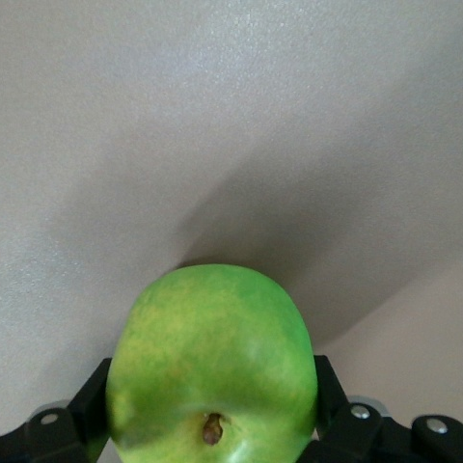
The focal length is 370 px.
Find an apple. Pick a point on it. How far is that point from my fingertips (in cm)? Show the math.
Where the fingertips would meet: at (215, 368), depth ≈ 16.4 cm
Apple: at (213, 381), depth ≈ 11.4 cm
Forward = object depth − fingertip depth = 11.4 − 16.4 = -5.0 cm
Right of the fingertips ≈ 0.3 cm
Down from the fingertips ≈ -1.4 cm
Distance = √(forward² + right² + down²) = √((-5.0)² + 0.3² + (-1.4)²) = 5.2 cm
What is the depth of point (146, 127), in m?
0.149
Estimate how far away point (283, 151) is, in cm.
15.2
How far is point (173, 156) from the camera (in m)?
0.152
